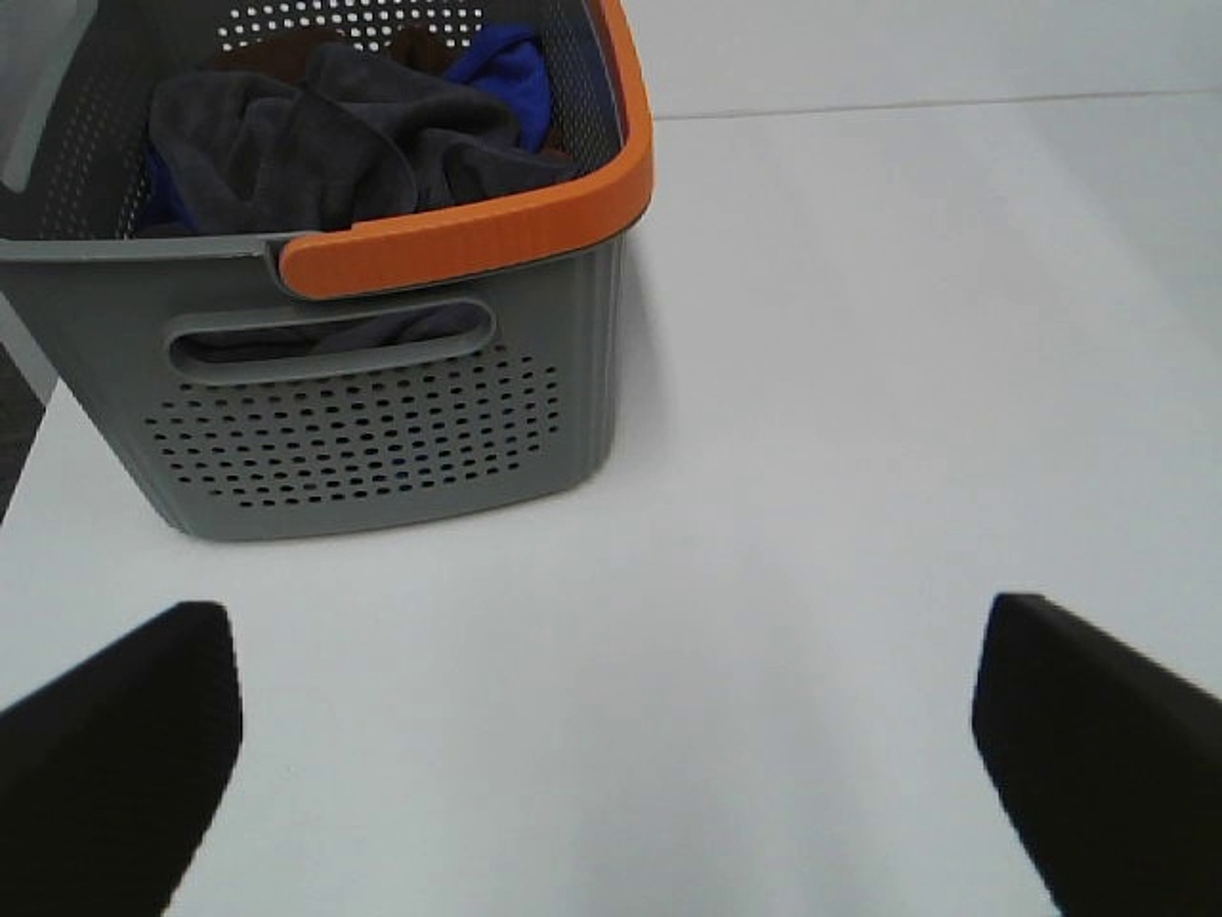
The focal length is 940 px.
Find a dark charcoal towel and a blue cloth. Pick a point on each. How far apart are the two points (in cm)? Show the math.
Dark charcoal towel: pixel (375, 138), depth ≈ 48.7 cm
Blue cloth: pixel (503, 65), depth ≈ 59.3 cm
Offset across the image ≈ 9.4 cm
Depth offset = 59.3 - 48.7 = 10.6 cm
Straight-line distance = sqrt(offset across the image^2 + depth offset^2) = sqrt(9.4^2 + 10.6^2) = 14.2 cm
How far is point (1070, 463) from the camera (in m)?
0.498
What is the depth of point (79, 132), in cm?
46.2
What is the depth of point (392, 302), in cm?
34.2
